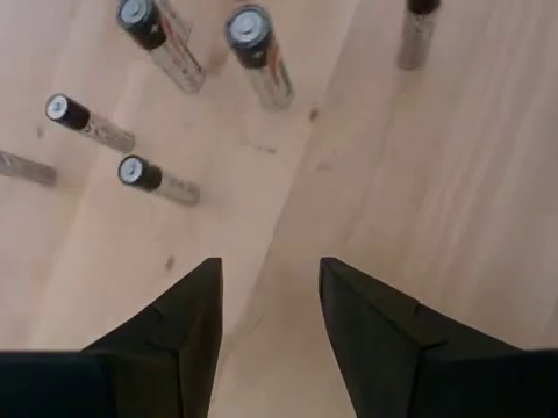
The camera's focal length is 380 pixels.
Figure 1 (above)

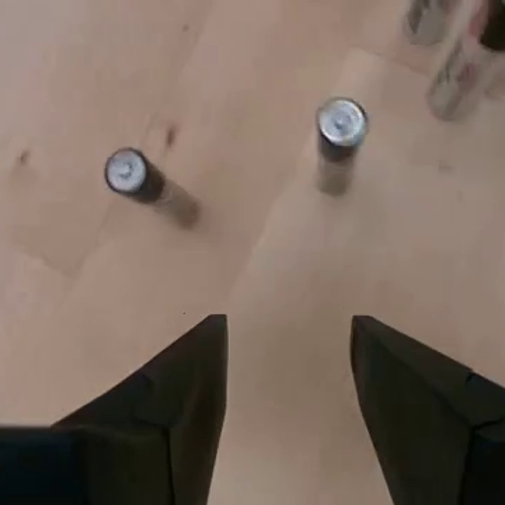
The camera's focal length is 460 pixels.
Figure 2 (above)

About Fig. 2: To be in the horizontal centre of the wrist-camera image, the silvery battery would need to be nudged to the left.
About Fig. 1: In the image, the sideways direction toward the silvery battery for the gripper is left.
